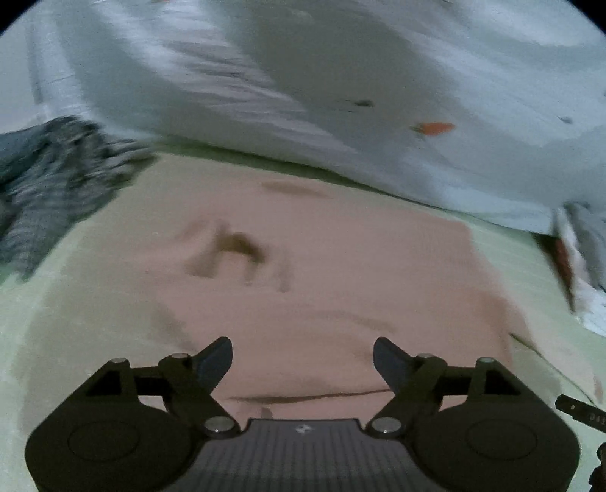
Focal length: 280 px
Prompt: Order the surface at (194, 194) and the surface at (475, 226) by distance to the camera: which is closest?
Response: The surface at (194, 194), it seems.

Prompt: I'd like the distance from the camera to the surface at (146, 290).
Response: Roughly 266 mm.

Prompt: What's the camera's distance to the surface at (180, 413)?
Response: Approximately 63 mm.

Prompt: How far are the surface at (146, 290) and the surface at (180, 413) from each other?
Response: Around 241 mm.

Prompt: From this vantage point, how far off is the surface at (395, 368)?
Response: 111 mm or so.

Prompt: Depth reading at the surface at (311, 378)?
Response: Estimated at 242 mm.

